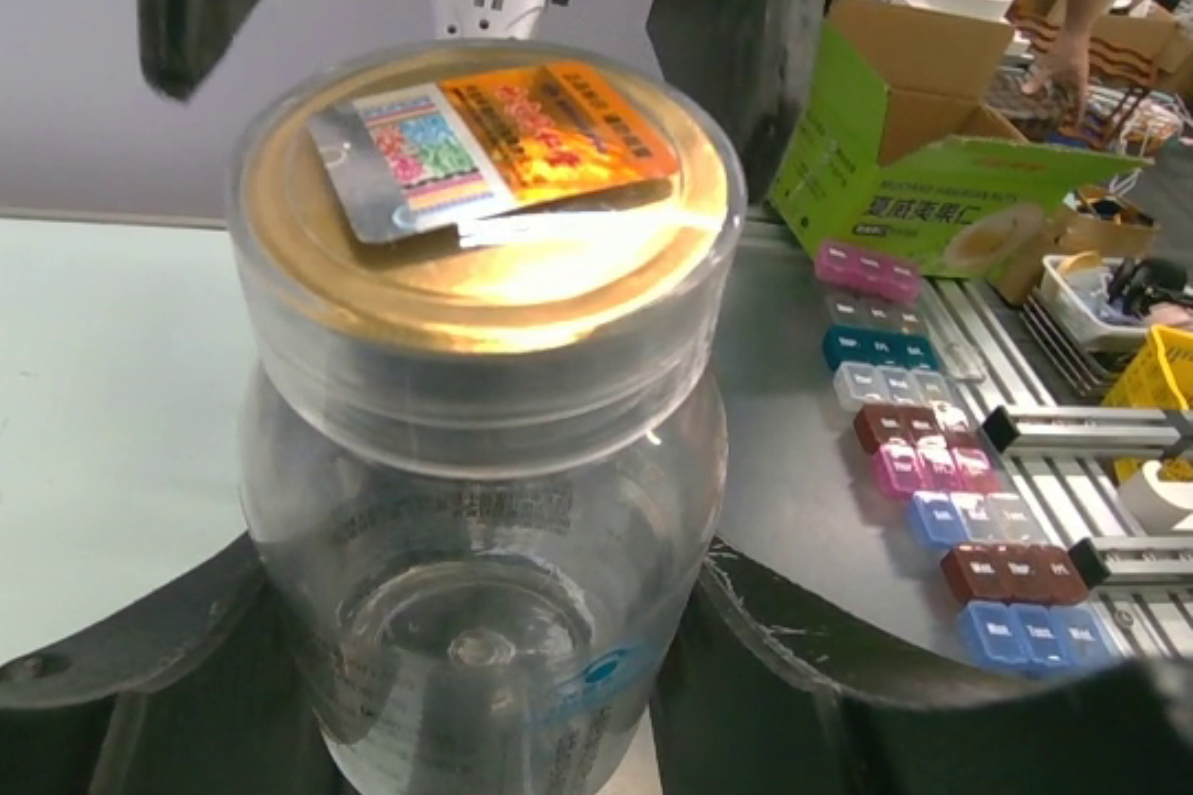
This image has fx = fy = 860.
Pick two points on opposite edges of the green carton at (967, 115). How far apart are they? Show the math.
Actual size ≈ 24.1 cm
Edge pixels: (940, 274), (984, 22)
Apparent size = √((984 − 940)² + (274 − 22)²) = 256 px
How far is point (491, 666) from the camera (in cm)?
9.0
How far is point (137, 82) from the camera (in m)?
0.68
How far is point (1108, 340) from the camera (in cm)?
197.4
